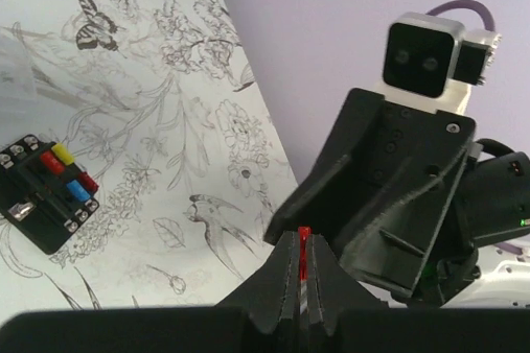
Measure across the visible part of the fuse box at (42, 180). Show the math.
Real span ~ 6.9 cm
Endpoints: (7, 218), (69, 153)
Apparent span = sqrt((69 - 7)**2 + (218 - 153)**2) = 90 px
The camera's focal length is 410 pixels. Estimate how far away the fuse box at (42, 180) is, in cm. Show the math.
Depth = focal length * real span / apparent span = 410 * 6.9 / 90 = 31.4 cm
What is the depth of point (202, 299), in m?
0.470
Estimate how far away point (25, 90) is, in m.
0.363
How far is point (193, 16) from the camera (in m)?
0.673
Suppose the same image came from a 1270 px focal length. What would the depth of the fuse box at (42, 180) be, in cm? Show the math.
Depth = focal length * real span / apparent span = 1270 * 6.9 / 90 = 97.4 cm
